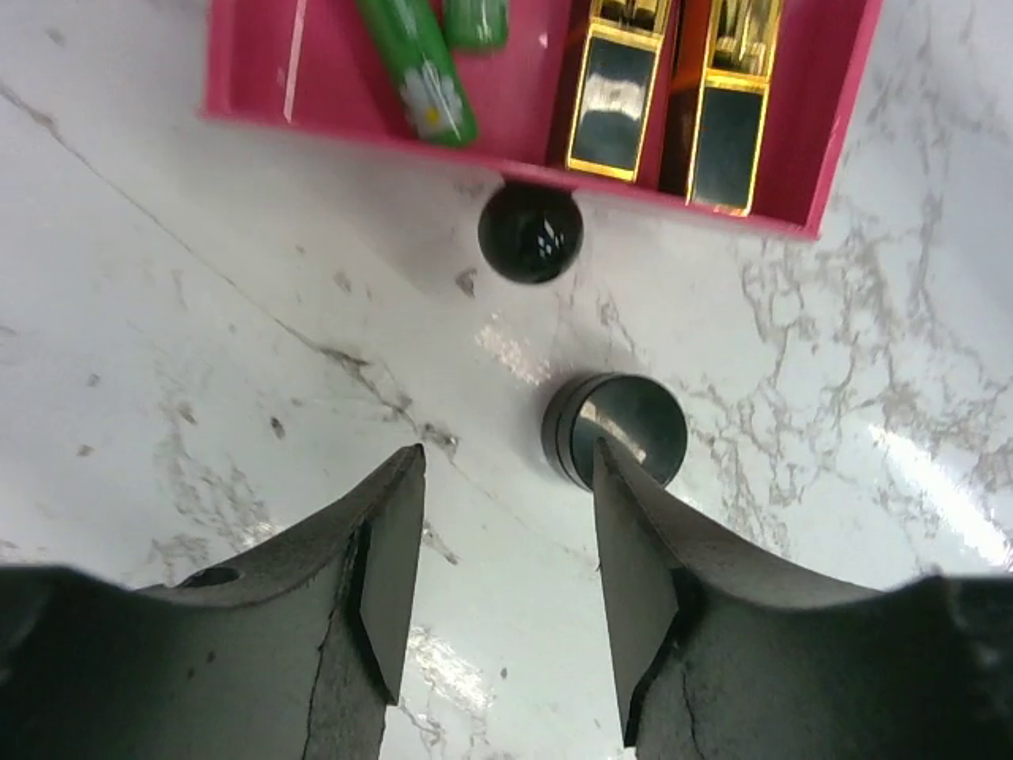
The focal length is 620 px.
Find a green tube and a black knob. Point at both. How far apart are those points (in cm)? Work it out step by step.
Green tube: pixel (402, 27), depth ≈ 15.9 cm
Black knob: pixel (532, 222), depth ≈ 16.9 cm
Difference across the image ≈ 5.9 cm
Depth difference = 16.9 - 15.9 = 1.0 cm
Total distance = sqrt(difference across the image^2 + depth difference^2) = sqrt(5.9^2 + 1.0^2) = 6.0 cm
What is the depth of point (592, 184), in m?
0.164
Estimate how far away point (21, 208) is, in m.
0.195
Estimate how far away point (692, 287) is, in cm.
25.7
